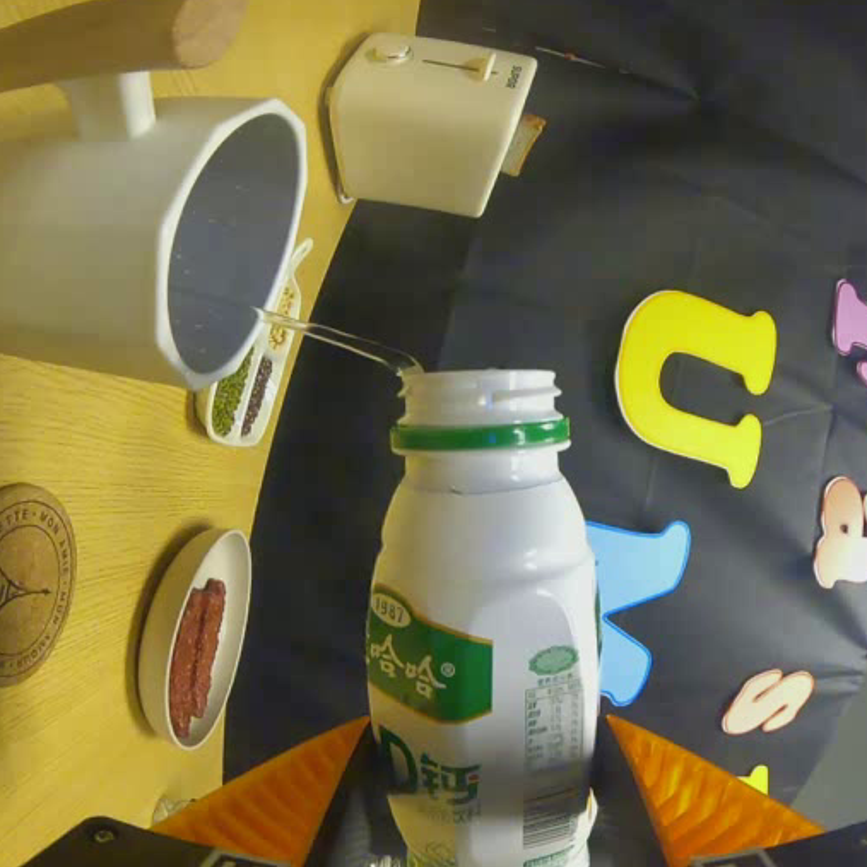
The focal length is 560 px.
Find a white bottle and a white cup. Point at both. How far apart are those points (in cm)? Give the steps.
White bottle: at (486, 683), depth ≈ 10.3 cm
White cup: at (91, 238), depth ≈ 6.9 cm
Gap across the image ≈ 11.7 cm
Depth gap = 10.3 - 6.9 = 3.4 cm
Distance = √(gap across the image² + depth gap²) = √(11.7² + 3.4²) = 12.2 cm
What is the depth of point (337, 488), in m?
0.784
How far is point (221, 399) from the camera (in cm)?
39.7
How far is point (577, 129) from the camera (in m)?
0.815
